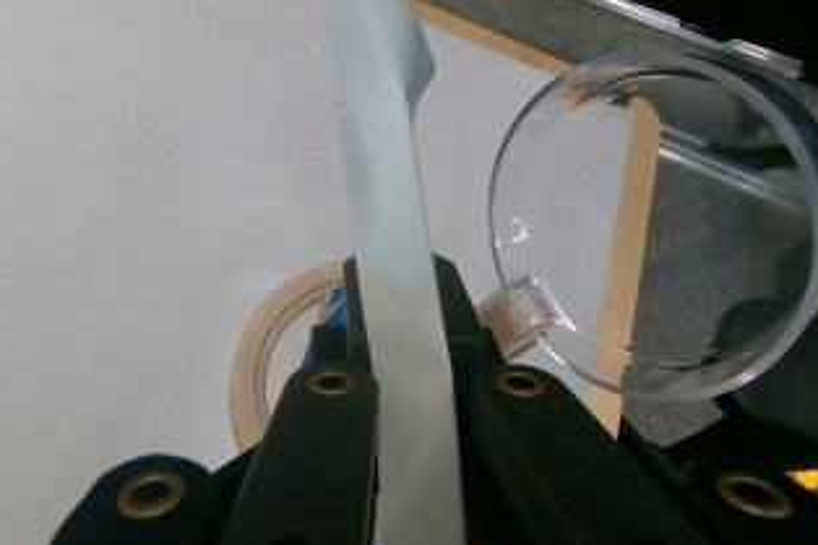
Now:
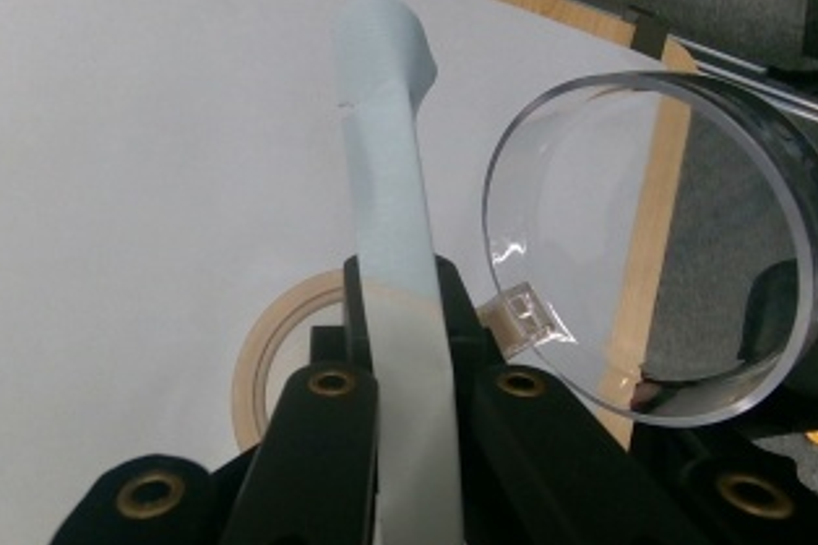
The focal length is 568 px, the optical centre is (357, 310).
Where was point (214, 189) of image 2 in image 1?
[209, 202]
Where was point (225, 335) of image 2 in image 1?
[214, 344]
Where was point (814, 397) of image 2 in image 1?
[781, 429]
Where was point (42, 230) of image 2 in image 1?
[32, 234]
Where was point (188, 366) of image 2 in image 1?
[176, 374]
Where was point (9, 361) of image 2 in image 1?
out of view
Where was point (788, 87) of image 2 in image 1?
[730, 162]
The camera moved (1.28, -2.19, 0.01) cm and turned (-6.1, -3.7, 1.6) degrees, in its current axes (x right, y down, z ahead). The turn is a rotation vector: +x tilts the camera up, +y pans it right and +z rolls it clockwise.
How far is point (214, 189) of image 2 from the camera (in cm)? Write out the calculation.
Match in image 1: (209, 202)
Lens distortion: small
Corrected for the turn = (209, 202) rotated by (6.1, 3.7, -1.6) degrees = (240, 144)
Shift in y = 144 − 189 = -45 px
Pixels from centre = 144 − 310 = -166 px
Depth = (focal length × move down − pixels from centre × move ahead) / shift = (568 × (-2.19) − (-166) × 0.01) / (-45) = (-1243.92 − (-1.66)) / (-45) = -1242.26 / (-45) = 27.6 cm
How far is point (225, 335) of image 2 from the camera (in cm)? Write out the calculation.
Match in image 1: (214, 344)
Lens distortion: small
Corrected for the turn = (214, 344) rotated by (6.1, 3.7, -1.6) degrees = (253, 287)
Shift in y = 287 − 335 = -48 px
Pixels from centre = 287 − 310 = -23 px
Depth = (focal length × move down − pixels from centre × move ahead) / shift = (568 × (-2.19) − (-23) × 0.01) / (-48) = (-1243.92 − (-0.23)) / (-48) = -1243.69 / (-48) = 25.9 cm
